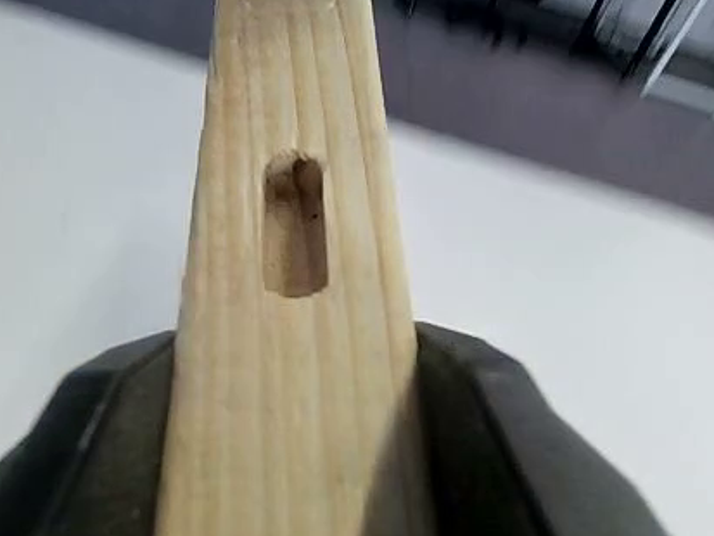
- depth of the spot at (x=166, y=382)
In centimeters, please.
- I'd estimate 7.9 centimeters.
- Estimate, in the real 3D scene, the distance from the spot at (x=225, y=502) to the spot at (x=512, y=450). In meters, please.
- The distance is about 0.040 meters.
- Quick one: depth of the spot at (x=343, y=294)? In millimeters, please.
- The camera is 92 millimeters from the spot at (x=343, y=294).
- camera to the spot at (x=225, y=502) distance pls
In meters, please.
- About 0.072 meters from the camera.
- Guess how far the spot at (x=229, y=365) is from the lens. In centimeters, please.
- It's 8.3 centimeters away.
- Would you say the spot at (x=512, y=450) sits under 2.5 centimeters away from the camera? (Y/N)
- N
